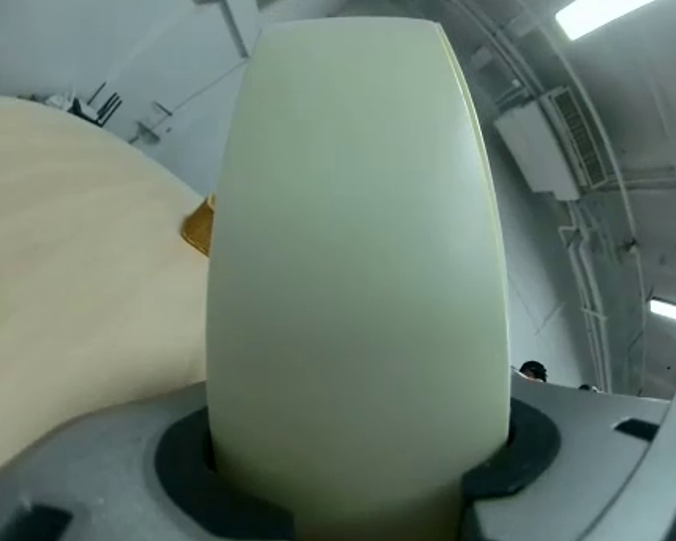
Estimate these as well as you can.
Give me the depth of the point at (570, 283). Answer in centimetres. 252.3
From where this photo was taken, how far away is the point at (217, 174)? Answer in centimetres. 174.1
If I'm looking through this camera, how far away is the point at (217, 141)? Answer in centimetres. 167.0
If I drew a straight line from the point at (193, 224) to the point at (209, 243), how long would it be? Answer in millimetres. 55
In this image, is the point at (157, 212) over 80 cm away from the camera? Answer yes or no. no
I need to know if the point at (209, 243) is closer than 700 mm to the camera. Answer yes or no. yes
